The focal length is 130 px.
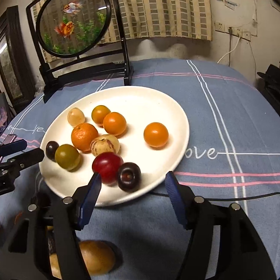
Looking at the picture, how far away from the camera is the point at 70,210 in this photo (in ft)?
0.212

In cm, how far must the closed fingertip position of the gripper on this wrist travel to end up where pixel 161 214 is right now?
5.4

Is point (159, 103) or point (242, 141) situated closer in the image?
point (242, 141)

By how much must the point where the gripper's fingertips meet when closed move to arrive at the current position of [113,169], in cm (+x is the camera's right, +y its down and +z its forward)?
(-2.4, -0.5, 1.1)

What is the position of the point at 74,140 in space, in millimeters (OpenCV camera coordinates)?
(-98, 0, 184)

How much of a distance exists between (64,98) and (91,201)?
0.383 meters

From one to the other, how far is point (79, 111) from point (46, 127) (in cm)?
12.4

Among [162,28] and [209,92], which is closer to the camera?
[209,92]

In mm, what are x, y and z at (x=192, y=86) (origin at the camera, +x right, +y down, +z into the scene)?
(132, -133, 297)

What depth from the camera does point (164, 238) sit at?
4.38 inches

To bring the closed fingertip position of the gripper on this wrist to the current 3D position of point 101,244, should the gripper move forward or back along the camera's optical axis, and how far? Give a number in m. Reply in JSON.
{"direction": "back", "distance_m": 0.031}

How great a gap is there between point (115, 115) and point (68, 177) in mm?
120

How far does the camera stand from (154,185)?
0.127 metres

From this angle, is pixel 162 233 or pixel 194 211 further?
pixel 162 233

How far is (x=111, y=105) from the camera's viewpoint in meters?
0.275

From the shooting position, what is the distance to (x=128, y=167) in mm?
132

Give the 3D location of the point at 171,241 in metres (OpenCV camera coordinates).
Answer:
(0.035, 0.108, 0.107)

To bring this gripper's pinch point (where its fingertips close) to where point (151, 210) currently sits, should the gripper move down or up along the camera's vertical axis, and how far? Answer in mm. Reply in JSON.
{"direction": "down", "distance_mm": 42}

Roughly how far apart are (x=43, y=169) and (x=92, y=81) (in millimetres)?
376

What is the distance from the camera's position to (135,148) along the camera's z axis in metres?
0.197

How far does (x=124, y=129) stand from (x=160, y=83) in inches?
7.77

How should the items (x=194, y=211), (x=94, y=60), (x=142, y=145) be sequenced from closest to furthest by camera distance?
1. (x=194, y=211)
2. (x=142, y=145)
3. (x=94, y=60)

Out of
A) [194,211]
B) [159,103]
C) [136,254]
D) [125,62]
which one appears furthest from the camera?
[125,62]

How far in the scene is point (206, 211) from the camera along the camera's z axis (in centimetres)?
6.3

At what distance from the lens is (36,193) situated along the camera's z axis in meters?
0.158

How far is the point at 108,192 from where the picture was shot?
0.499 ft

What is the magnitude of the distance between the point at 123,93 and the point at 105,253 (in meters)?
0.284
